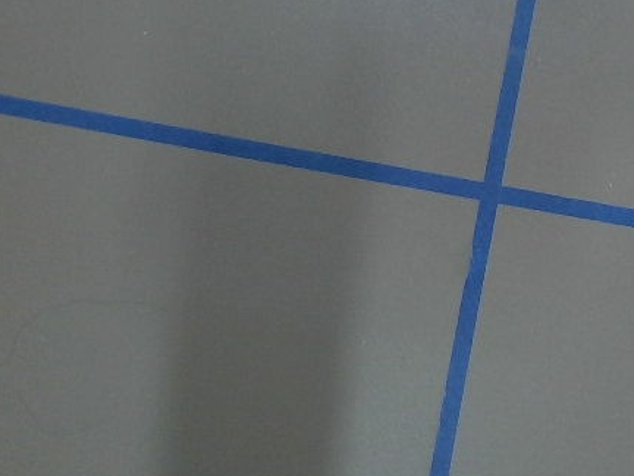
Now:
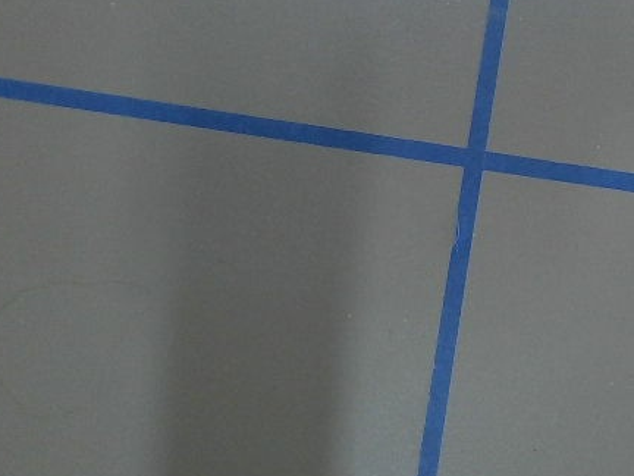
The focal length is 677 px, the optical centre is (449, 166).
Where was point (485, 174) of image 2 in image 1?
[500, 207]
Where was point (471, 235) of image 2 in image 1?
[485, 267]
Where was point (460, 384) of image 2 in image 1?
[469, 412]
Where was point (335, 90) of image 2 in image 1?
[357, 122]
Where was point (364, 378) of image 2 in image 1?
[376, 404]
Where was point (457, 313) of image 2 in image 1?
[468, 343]
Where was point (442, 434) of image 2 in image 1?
[451, 460]
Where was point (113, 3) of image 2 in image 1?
[144, 31]
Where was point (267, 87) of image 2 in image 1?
[292, 117]
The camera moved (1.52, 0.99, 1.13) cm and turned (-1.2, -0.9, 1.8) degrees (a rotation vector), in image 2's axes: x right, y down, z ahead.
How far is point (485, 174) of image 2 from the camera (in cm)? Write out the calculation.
In image 1: (500, 207)
Lens distortion: small
With the camera's turn undone = (500, 207) rotated by (1.2, 0.9, -1.8) degrees = (512, 191)
Parallax in x = 512 − 485 = 27 px
Pixels from centre = 512 − 449 = 63 px
Depth = (focal length × move right − pixels from centre × move ahead) / parallax = (677 × 1.52 − 63 × 1.13) / 27 = (1029.04 − 71.19) / 27 = 957.85 / 27 = 35.5 cm
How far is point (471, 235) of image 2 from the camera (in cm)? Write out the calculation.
In image 1: (485, 267)
Lens distortion: small
With the camera's turn undone = (485, 267) rotated by (1.2, 0.9, -1.8) degrees = (498, 251)
Parallax in x = 498 − 471 = 27 px
Pixels from centre = 498 − 449 = 49 px
Depth = (focal length × move right − pixels from centre × move ahead) / parallax = (677 × 1.52 − 49 × 1.13) / 27 = (1029.04 − 55.37) / 27 = 973.67 / 27 = 36.1 cm
